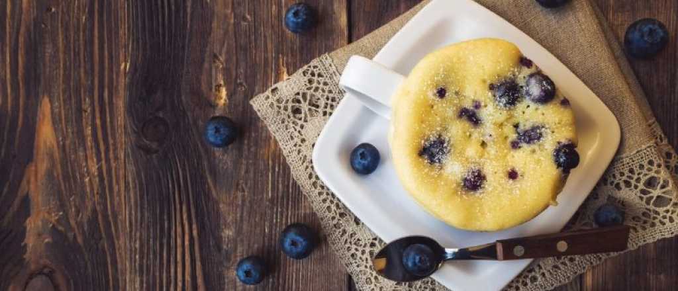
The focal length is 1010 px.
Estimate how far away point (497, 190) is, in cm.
46.1
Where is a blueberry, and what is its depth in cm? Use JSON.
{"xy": [645, 38], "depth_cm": 50.6}
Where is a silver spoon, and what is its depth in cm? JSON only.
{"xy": [498, 250], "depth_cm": 47.7}
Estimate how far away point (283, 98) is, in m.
0.520
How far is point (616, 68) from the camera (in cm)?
50.1
